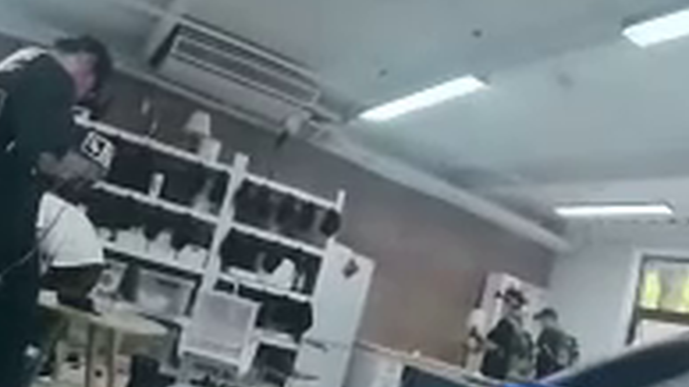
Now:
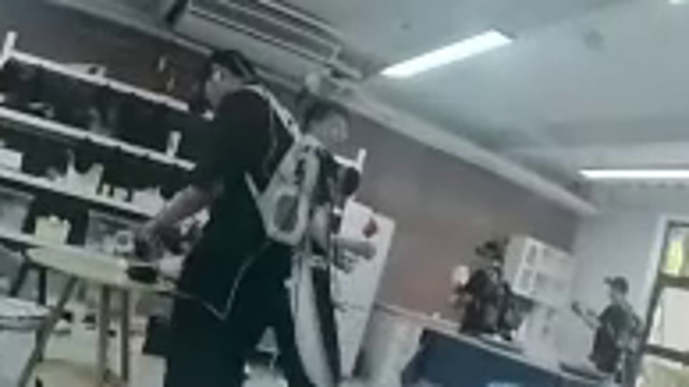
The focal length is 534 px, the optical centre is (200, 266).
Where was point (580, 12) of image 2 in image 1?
[551, 56]
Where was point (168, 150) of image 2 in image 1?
[151, 191]
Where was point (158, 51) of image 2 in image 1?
[141, 94]
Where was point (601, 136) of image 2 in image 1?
[575, 174]
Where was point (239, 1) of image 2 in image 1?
[222, 47]
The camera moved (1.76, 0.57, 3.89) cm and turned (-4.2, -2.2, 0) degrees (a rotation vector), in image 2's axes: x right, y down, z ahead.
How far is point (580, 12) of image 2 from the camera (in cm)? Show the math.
Same point in image 1: (551, 56)
Lens distortion: too large to triangulate
Estimated depth: about 252.9 cm
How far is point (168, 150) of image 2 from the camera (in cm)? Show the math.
Same point in image 1: (151, 191)
Lens distortion: small
Without the rotation = (151, 191) rotated by (4.2, 2.2, 0) degrees = (171, 151)
Parallax in x = 171 - 168 = 3 px, too small to triangulate
Estimated depth: about 401.0 cm
